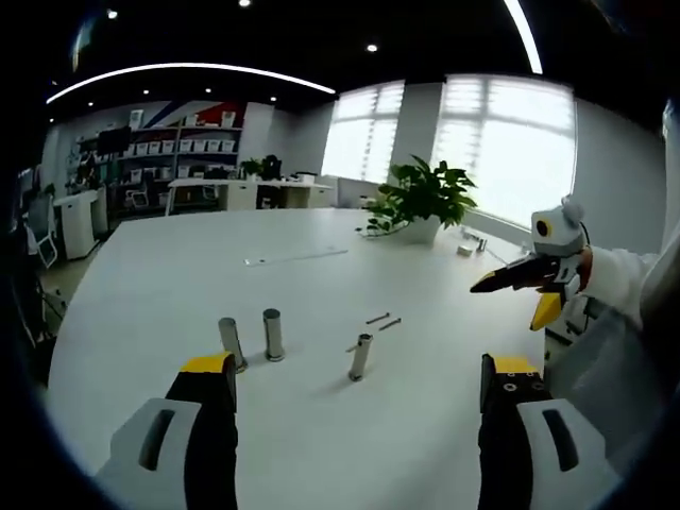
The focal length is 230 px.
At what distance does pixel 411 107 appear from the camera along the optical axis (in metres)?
2.637

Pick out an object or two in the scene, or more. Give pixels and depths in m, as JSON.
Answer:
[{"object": "leafy potted plant", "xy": [422, 196], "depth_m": 0.846}]

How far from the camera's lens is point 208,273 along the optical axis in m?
0.386

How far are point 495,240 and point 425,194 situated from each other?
1.024m

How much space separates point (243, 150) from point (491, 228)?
5361 mm

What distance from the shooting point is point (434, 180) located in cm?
86.2

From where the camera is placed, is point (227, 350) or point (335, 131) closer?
point (227, 350)

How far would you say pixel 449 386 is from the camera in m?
0.236

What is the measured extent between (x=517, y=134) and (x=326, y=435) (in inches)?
114.12

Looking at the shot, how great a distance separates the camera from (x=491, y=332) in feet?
1.183

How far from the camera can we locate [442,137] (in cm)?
243.8

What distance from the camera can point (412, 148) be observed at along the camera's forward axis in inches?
107.94

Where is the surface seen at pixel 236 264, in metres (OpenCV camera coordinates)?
(-0.264, 0.015, 0.452)

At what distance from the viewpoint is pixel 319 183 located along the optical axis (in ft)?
13.832

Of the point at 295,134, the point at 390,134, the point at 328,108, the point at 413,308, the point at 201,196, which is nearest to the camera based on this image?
the point at 413,308

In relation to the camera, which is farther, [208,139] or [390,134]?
[208,139]

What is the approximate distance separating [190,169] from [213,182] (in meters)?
2.416

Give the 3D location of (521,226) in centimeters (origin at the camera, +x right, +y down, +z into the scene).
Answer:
(174.7, -32.1, 186.8)
